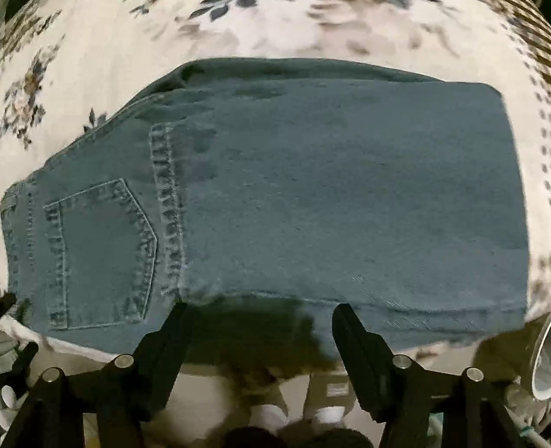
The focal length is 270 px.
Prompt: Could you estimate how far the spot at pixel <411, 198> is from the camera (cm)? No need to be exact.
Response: 19 cm.

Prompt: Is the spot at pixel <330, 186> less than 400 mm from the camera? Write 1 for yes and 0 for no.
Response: 1

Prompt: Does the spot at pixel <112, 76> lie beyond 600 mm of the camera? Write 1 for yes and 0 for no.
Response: 0

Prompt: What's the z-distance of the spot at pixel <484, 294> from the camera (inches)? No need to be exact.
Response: 7 in.

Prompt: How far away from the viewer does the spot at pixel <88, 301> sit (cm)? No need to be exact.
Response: 22 cm.

